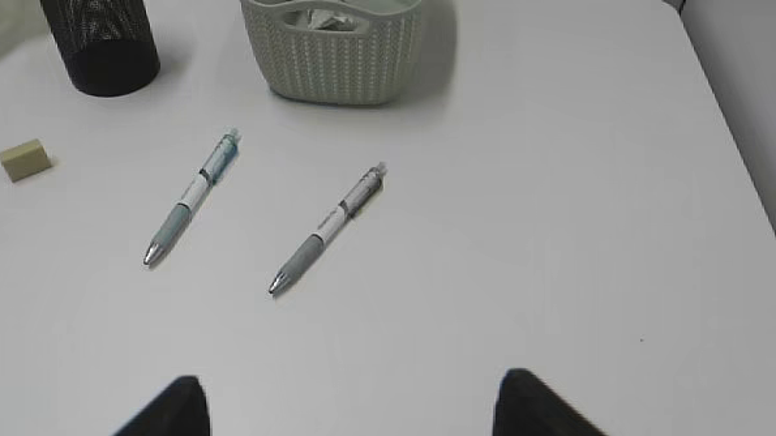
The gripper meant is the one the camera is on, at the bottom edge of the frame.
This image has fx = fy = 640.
I can touch the basket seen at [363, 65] with my fingertips by moving 0.6 inches to the right, 1.0 inches up and 16.8 inches forward.
Along the tool axis, the blue-grey pen seen at [180, 216] sits beyond the tool tip by 13.2 inches.
Compared with the jaws, the blue-grey pen seen at [180, 216] is off to the left.
